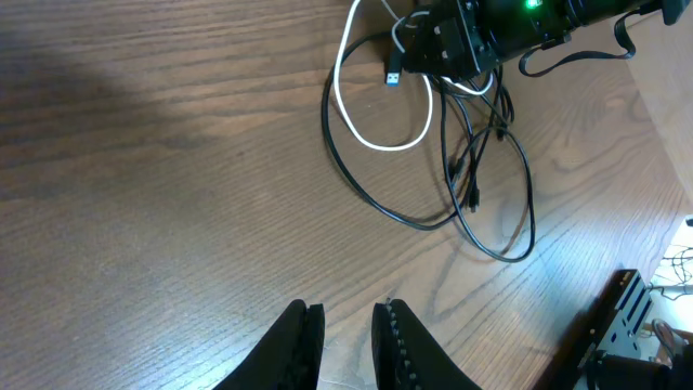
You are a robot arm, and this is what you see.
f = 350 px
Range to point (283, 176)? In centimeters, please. The distance between the lens and point (283, 176) is 28.9 centimeters.
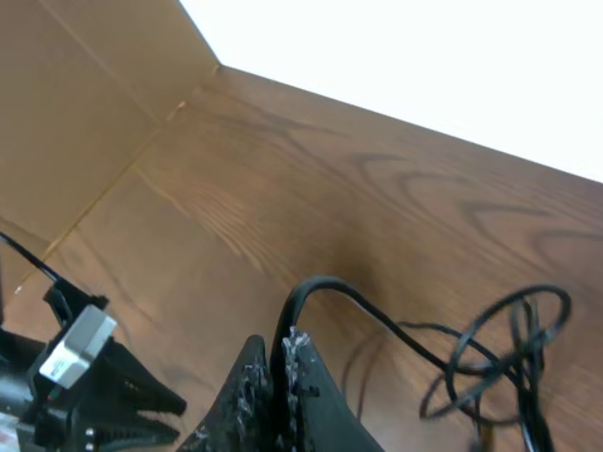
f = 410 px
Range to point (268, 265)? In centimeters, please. The distance between the lens and point (268, 265) is 67.5 centimeters.
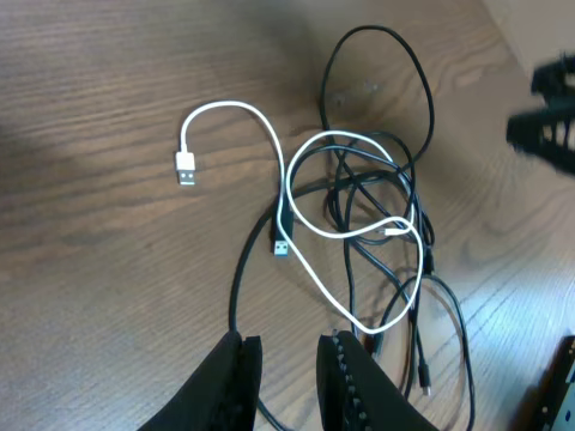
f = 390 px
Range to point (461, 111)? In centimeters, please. The distance between the lens and point (461, 111) is 58.2 centimeters.
